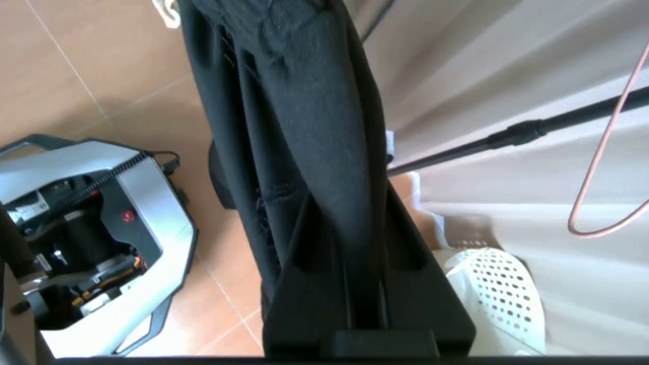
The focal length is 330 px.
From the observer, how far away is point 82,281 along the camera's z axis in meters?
0.868

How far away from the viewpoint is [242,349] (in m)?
1.133

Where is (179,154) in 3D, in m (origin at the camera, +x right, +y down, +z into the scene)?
(-0.506, -0.100, 1.146)

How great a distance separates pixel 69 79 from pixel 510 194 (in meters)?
1.409

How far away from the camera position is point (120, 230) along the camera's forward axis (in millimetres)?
858

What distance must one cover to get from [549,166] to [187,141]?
3.573ft

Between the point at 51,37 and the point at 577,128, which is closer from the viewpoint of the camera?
the point at 577,128

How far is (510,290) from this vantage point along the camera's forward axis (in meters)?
1.149

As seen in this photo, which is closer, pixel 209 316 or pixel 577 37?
pixel 577 37

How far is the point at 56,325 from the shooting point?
2.735 ft

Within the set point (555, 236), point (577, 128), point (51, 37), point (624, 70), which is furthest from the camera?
point (51, 37)

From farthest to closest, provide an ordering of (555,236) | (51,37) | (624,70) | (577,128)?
(51,37) → (555,236) → (577,128) → (624,70)

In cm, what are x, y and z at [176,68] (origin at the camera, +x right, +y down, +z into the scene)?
(-52.8, -41.2, 116.8)

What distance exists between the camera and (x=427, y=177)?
4.202ft

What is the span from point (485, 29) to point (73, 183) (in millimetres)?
1052

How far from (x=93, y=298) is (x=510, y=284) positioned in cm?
131.8

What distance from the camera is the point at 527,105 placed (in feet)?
2.208

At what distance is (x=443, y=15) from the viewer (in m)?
0.775

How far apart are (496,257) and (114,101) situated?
1397 mm

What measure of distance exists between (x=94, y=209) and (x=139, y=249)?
18.4 cm

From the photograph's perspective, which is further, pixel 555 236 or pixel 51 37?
pixel 51 37

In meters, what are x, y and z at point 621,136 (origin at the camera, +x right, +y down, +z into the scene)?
(0.558, -0.088, 0.610)

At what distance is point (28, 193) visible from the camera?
0.816 metres
